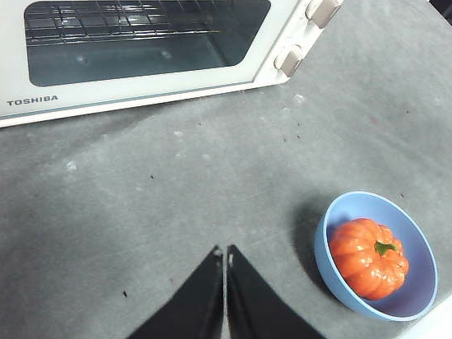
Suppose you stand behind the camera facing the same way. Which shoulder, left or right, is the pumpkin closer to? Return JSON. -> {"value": "right"}
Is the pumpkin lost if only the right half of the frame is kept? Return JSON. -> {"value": "no"}
